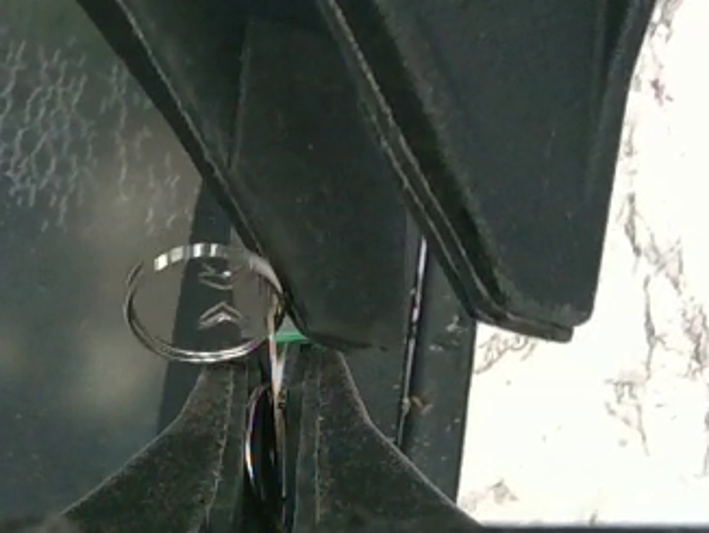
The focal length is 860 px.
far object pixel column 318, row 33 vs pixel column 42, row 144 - Pixel column 42, row 144.
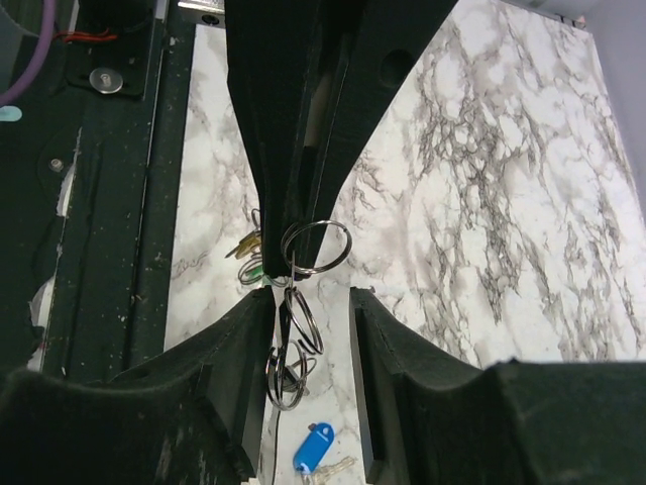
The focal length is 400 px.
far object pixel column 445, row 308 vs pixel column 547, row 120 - Pixel column 547, row 120.
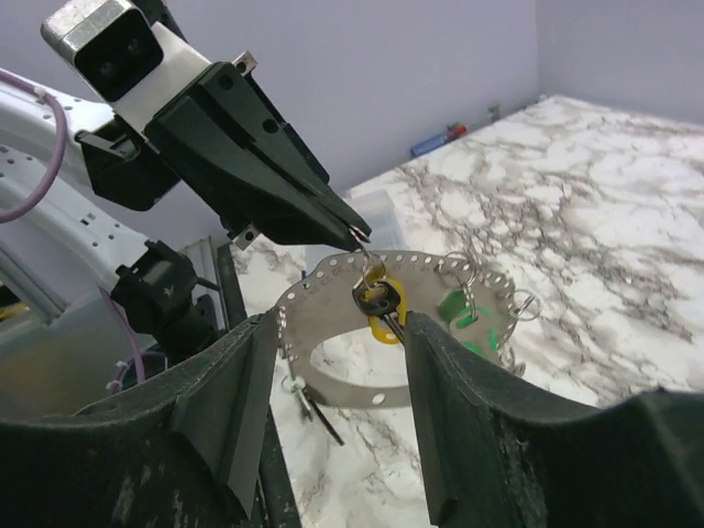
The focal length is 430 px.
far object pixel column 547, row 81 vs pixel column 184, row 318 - Pixel column 547, row 81.
